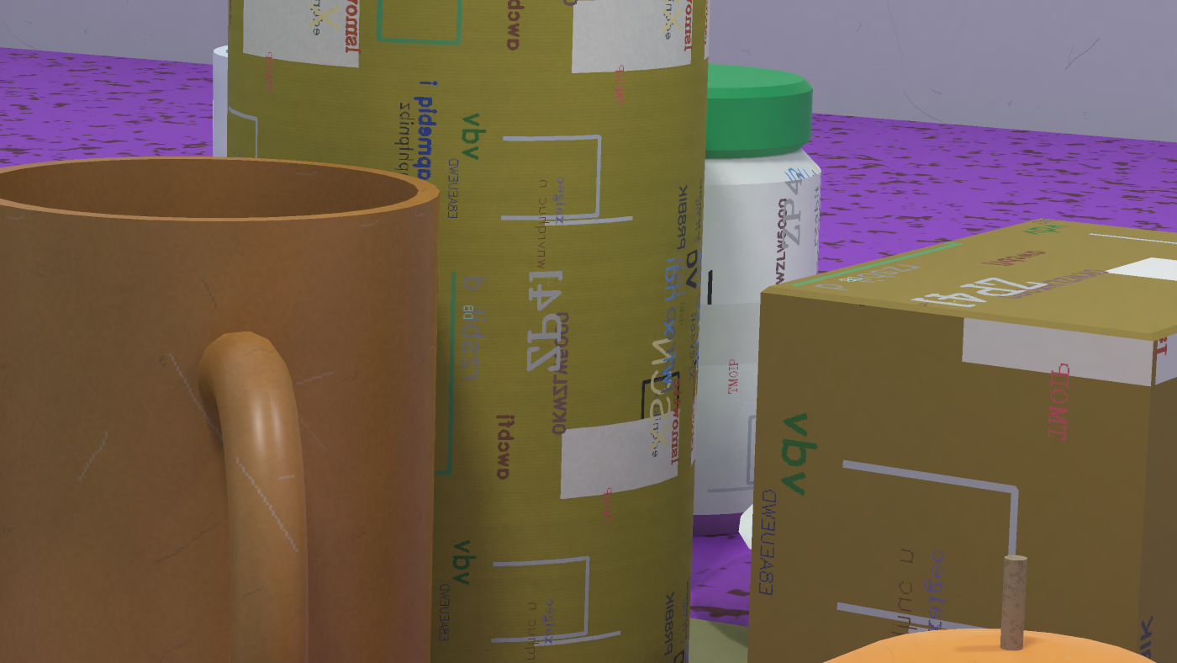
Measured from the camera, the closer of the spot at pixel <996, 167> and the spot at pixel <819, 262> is the spot at pixel <819, 262>.
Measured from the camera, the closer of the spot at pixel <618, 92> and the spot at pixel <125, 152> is the spot at pixel <618, 92>.
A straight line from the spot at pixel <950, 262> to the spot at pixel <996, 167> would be 91 cm long.
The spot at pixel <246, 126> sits 54 cm from the camera.
